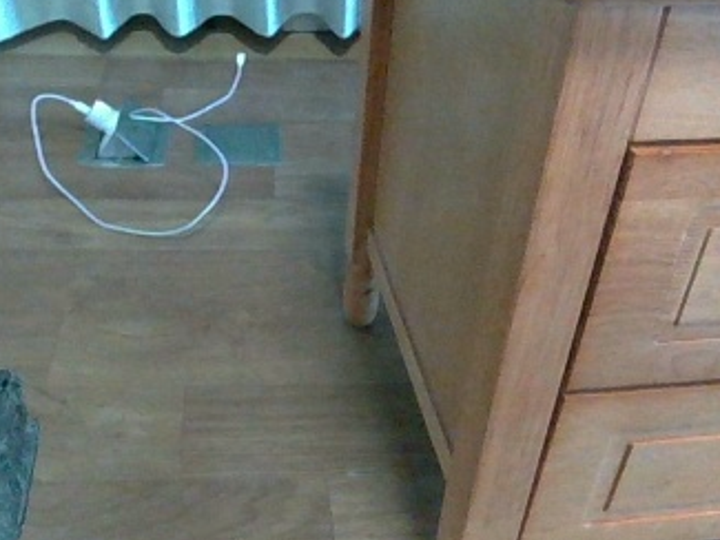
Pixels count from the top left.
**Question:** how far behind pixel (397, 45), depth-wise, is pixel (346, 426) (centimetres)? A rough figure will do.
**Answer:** 13

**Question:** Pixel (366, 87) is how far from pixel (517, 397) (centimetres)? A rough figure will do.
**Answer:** 36

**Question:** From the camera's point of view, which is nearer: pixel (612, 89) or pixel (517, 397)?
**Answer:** pixel (612, 89)

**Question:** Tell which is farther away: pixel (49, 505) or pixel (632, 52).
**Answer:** pixel (49, 505)

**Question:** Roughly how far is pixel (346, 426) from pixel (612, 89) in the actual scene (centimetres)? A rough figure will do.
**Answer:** 52

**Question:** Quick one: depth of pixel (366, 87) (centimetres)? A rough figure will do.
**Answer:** 76

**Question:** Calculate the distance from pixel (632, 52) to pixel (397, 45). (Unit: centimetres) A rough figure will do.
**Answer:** 35

